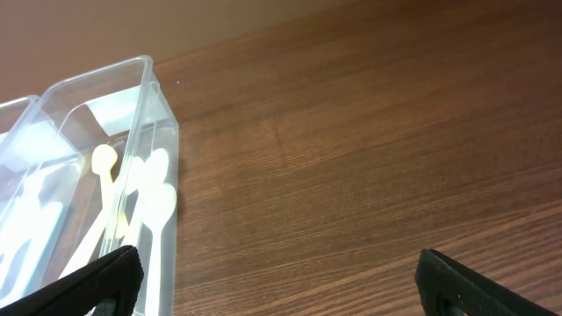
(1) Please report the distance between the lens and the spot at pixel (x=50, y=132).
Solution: 0.335 metres
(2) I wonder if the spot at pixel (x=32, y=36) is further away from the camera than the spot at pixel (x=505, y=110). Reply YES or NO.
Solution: YES
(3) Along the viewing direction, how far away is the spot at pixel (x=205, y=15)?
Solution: 0.531 metres
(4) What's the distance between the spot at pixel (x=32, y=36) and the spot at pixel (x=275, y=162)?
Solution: 0.502 metres
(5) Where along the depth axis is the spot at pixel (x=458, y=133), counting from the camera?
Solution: 0.290 metres
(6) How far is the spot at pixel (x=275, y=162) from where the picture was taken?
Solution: 0.315 metres
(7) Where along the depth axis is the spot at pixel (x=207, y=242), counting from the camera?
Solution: 0.263 metres
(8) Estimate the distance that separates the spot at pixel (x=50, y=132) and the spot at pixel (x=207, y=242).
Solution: 0.243 metres
